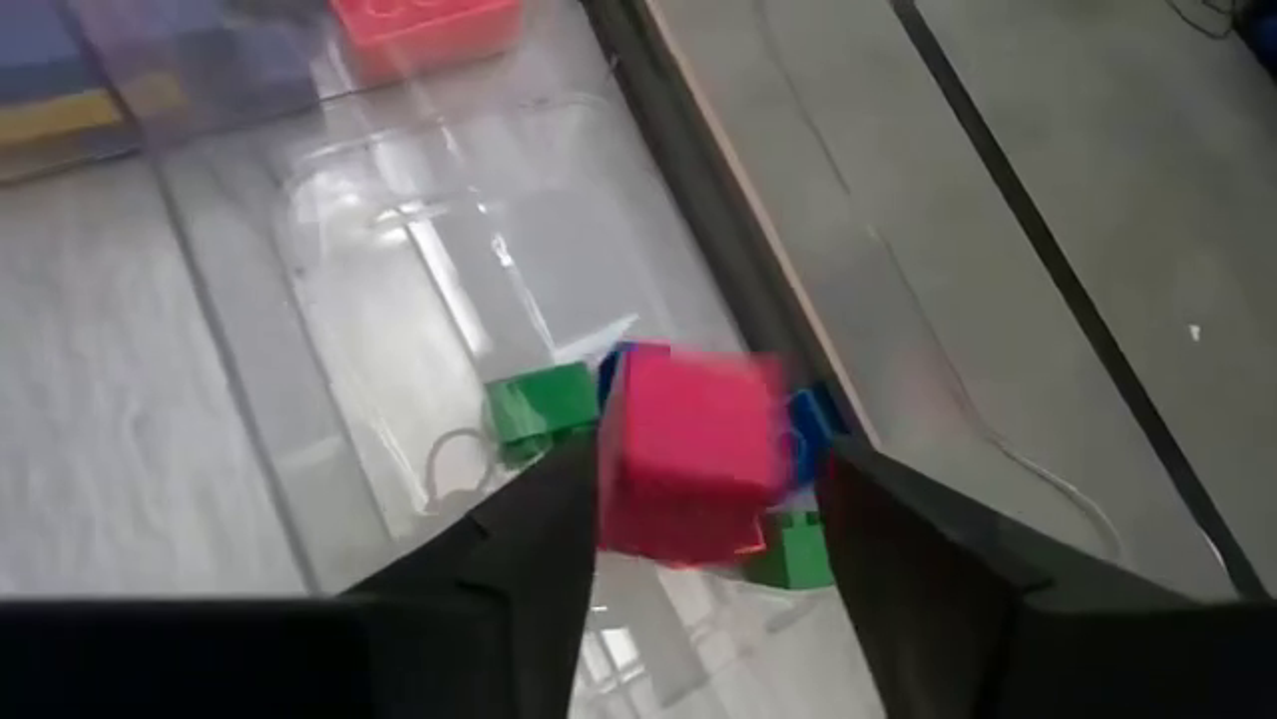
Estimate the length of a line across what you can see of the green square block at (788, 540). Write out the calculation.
Physical size ≈ 2.4 cm
Opposite edges: (788, 512), (788, 588)
Apparent size = 588 − 512 = 76 px
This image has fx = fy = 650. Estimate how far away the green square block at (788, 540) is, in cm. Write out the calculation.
Depth = focal length × physical size ÷ apparent size = 650 × 2.4 ÷ 76 = 20.5 cm
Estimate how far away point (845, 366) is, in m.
0.258
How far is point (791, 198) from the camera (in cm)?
27.2
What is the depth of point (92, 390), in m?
0.200
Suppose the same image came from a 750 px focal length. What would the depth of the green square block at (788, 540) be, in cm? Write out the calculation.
Depth = focal length × physical size ÷ apparent size = 750 × 2.4 ÷ 76 = 23.7 cm
